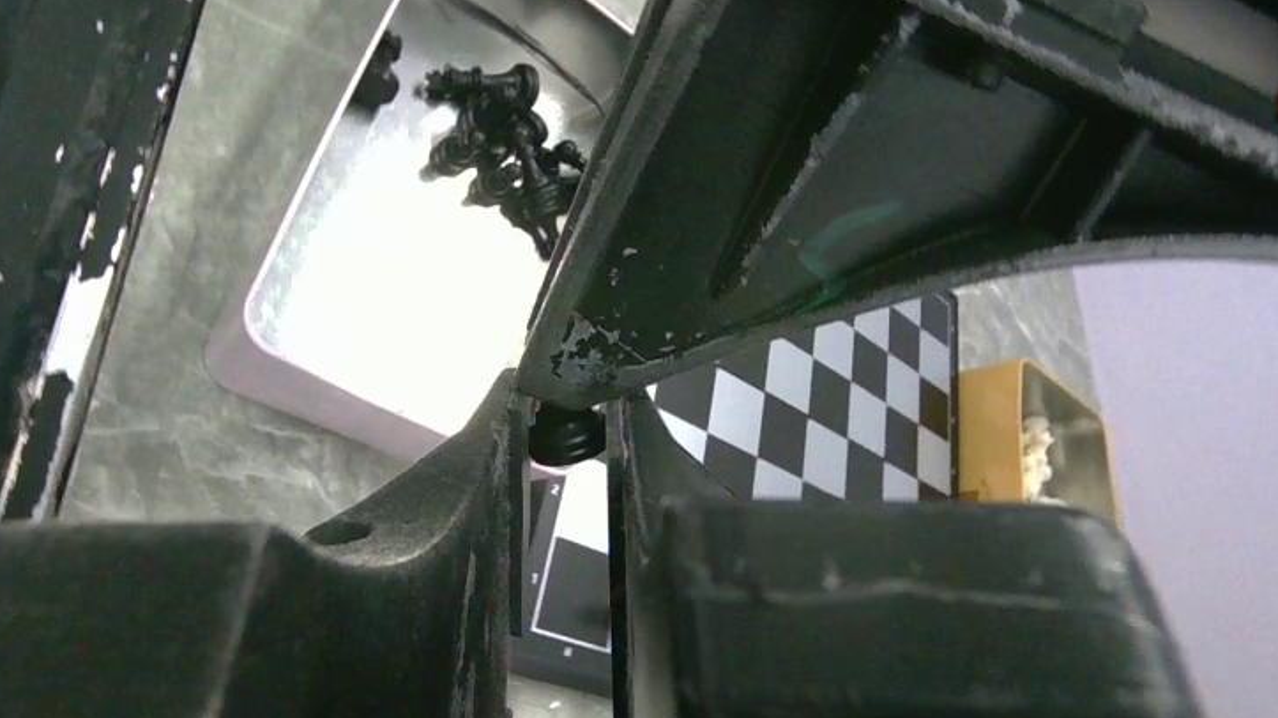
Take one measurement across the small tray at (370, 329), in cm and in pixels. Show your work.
Real size: about 9.1 cm
Edges: (326, 135), (533, 246)
Size in the image = sqrt((533 - 326)^2 + (246 - 135)^2) = 235 px
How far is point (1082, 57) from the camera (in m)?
0.089
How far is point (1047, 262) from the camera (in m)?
0.105
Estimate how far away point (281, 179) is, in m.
0.265
